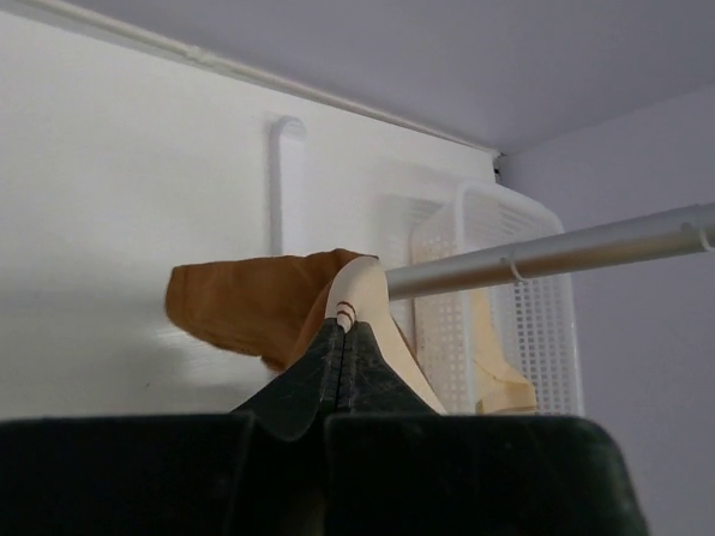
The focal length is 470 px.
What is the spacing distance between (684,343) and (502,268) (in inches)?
20.14

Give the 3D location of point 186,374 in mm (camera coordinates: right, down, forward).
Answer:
(-141, 88, 386)

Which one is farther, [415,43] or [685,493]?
[685,493]

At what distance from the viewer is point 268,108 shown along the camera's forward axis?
19.16 inches

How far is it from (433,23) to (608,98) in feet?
1.076

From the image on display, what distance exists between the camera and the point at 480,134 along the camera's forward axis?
28.73 inches

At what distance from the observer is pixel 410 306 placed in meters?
0.585

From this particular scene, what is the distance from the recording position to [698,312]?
2.004ft

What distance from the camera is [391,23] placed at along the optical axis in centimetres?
43.9

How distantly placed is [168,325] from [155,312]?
0.59 inches

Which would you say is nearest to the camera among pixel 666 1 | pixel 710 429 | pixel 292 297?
pixel 292 297

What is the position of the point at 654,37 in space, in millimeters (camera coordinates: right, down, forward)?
(316, -245, 493)

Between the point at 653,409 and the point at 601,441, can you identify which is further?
the point at 653,409

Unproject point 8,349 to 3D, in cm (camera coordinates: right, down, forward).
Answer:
(-23.0, 5.4, 31.0)

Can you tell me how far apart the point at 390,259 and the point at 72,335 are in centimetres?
34.7

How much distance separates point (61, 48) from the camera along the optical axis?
36.3 cm

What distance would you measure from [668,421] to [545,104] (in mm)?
470

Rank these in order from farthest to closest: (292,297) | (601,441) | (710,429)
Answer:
(710,429), (292,297), (601,441)

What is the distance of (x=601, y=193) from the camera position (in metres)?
0.707

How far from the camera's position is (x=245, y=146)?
0.461 m

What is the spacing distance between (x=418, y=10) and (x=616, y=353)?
555 millimetres

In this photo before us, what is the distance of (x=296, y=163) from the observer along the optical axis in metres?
0.476
